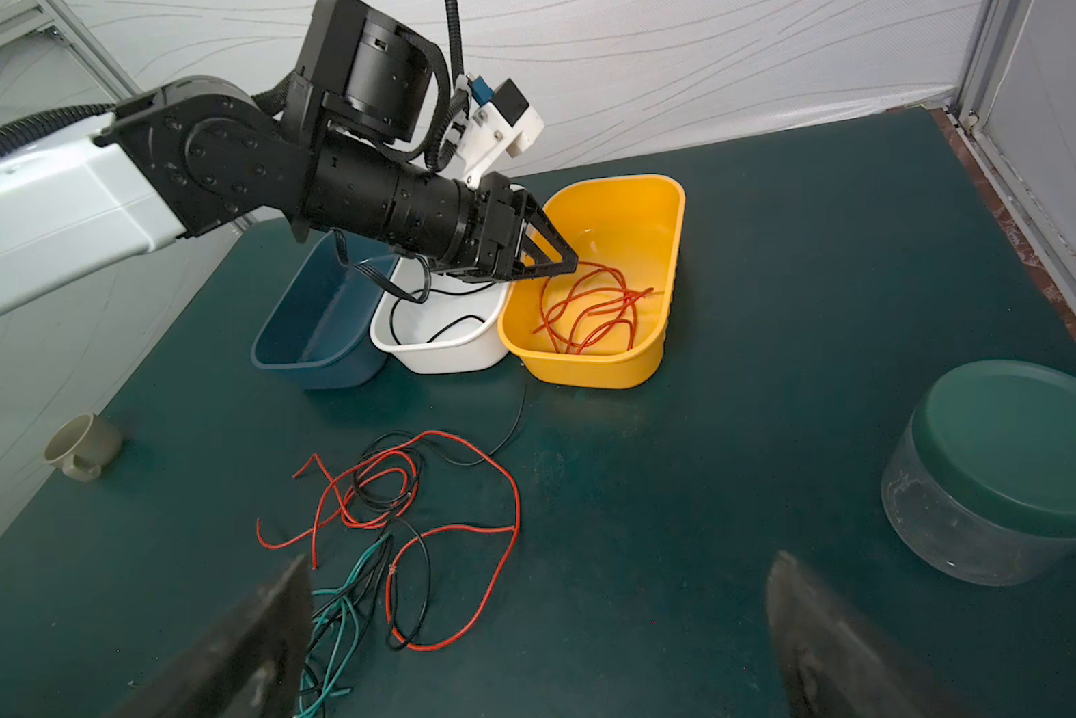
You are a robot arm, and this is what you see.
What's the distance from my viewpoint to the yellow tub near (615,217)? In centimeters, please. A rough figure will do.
57 cm.
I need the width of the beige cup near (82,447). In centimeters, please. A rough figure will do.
8 cm.
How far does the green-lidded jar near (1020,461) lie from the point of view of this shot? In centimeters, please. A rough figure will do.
22 cm.
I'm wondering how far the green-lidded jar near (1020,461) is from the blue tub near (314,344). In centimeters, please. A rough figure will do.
67 cm.
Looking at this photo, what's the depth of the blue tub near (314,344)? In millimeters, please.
623 mm.
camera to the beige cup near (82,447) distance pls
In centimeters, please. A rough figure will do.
57 cm.
